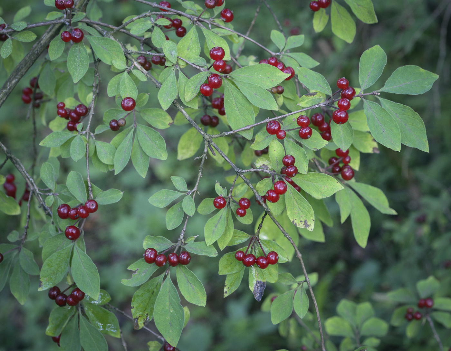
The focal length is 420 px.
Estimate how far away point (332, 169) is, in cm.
35.3
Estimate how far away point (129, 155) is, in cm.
30.3
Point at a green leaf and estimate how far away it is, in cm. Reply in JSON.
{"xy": [168, 313], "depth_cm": 27.7}
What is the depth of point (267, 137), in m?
0.292
